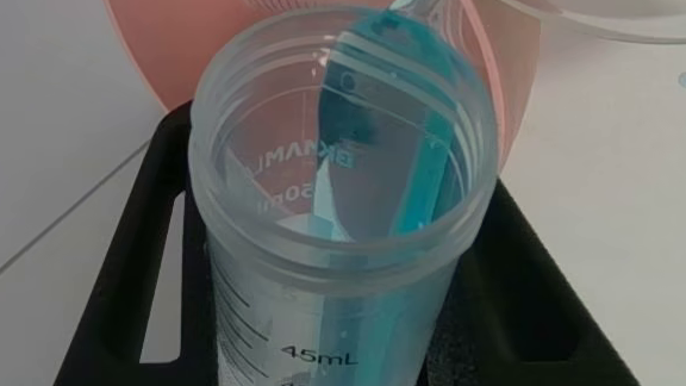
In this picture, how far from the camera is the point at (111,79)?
In this image, the depth of the point at (111,79) is roughly 385 millimeters.
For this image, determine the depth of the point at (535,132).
Relative to the camera, the point at (535,132) sits at a depth of 303 millimeters.
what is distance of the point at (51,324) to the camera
From the viewpoint of this photo, the point at (51,324) is 441 millimeters away.
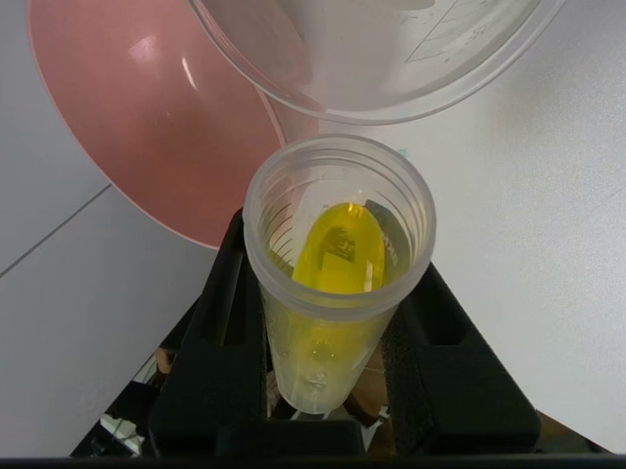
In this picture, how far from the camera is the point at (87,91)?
In this image, the depth of the point at (87,91) is roughly 222 millimeters.
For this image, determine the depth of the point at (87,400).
Relative to the camera, the point at (87,400) sits at a depth of 546 millimeters.
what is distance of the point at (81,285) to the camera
From the viewpoint of this photo, the point at (81,285) is 421 millimeters away.
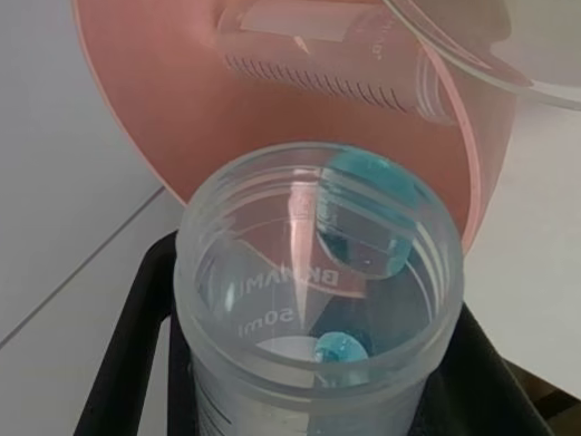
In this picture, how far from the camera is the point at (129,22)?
In this image, the depth of the point at (129,22) is roughly 258 millimeters.
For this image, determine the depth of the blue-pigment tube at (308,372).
Relative to the camera, the blue-pigment tube at (308,372) sits at a depth of 85 millimeters.
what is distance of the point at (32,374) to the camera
From the viewpoint of this photo, the point at (32,374) is 414 millimeters away.
